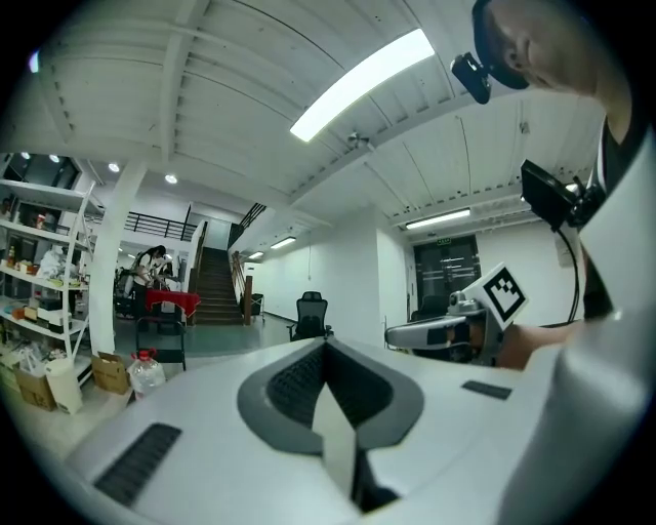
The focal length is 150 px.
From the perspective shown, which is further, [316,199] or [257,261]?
[257,261]

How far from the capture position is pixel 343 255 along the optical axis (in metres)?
3.17

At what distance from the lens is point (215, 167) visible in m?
1.74

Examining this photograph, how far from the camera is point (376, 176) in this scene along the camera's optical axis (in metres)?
2.08

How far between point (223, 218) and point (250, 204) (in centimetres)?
235.7

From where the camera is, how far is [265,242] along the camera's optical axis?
5.14 meters

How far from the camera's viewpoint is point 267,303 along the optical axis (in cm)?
549.5

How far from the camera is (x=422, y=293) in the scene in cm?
416.8

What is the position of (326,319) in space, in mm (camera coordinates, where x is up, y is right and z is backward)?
(-1259, 20, -3279)

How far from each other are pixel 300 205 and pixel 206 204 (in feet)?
23.96

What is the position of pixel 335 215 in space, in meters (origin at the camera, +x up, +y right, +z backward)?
(1.020, 0.222, -3.311)

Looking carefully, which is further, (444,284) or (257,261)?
(257,261)

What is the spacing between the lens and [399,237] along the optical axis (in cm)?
360.0

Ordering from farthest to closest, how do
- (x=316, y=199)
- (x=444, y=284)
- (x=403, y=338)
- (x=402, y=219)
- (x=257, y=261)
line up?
(x=257, y=261) → (x=444, y=284) → (x=402, y=219) → (x=316, y=199) → (x=403, y=338)

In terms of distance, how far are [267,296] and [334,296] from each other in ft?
11.21

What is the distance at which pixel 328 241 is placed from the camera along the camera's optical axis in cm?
357.7

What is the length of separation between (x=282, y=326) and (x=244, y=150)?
3.75 m
